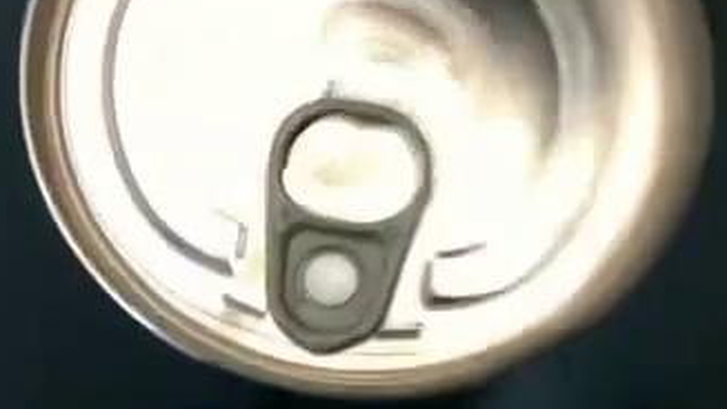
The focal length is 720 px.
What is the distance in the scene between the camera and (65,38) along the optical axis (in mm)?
108

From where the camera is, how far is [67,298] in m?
0.122

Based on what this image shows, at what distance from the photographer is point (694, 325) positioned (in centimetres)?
11.7

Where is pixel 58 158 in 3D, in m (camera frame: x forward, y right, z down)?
(0.105, -0.041, -0.006)

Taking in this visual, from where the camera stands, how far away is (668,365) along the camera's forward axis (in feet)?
0.379

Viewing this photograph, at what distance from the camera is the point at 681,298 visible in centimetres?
11.8

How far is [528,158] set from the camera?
0.340 ft

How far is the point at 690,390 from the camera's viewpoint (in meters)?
0.115

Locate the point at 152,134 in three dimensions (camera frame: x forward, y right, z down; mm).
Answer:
(107, -29, -10)

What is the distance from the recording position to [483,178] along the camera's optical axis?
0.342ft

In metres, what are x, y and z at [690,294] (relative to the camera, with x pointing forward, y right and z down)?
(0.119, 0.057, 0.015)

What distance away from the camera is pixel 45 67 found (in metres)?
0.108
